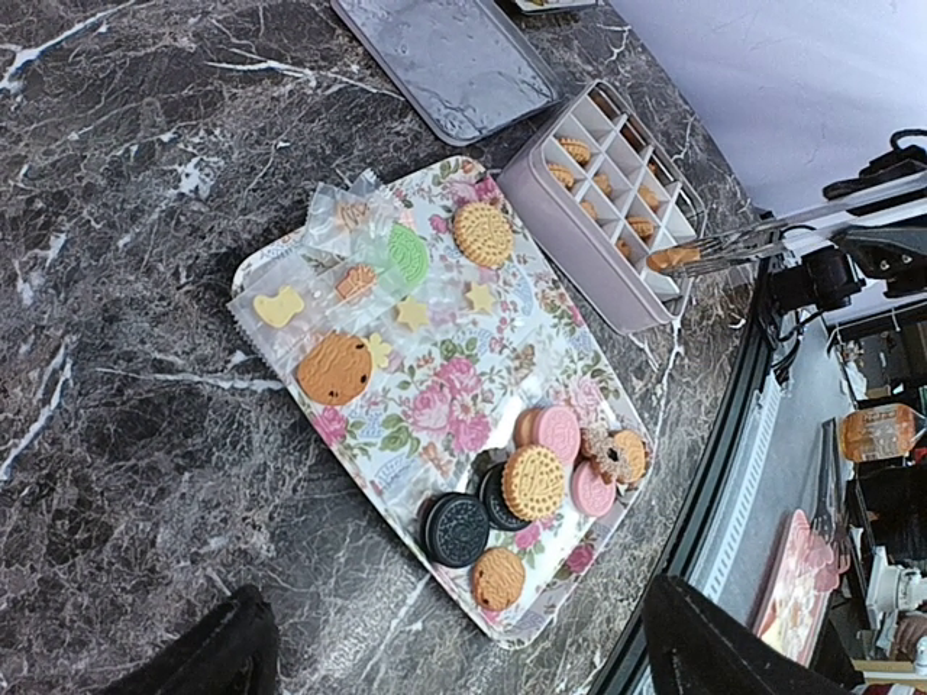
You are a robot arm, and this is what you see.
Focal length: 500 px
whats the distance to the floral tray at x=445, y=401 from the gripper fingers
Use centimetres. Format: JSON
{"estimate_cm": 22}
